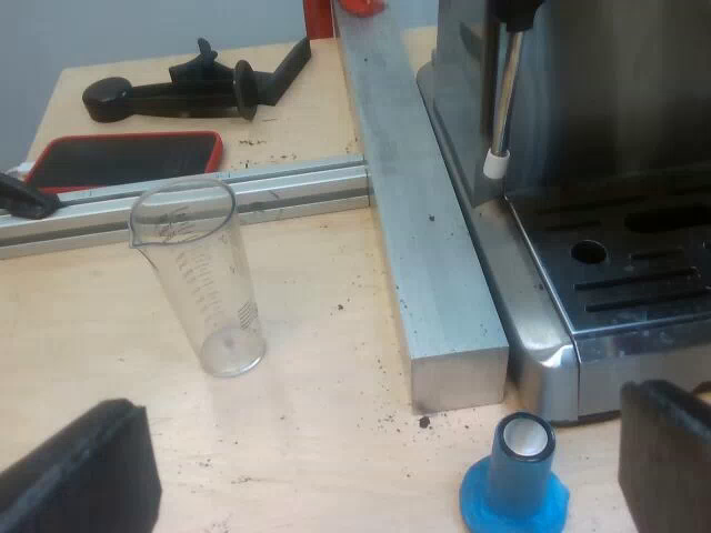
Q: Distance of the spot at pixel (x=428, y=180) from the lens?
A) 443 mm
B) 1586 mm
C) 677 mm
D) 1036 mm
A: A)
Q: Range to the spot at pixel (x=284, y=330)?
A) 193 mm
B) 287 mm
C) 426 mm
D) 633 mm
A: C)
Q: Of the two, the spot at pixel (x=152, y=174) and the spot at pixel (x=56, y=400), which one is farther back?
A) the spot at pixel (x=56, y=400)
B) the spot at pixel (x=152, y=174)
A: B)
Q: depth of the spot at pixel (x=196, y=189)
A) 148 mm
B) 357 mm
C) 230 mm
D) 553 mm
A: B)
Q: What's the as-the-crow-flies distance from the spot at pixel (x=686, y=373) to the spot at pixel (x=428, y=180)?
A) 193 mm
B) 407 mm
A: A)
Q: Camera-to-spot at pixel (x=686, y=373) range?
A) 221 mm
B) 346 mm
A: B)
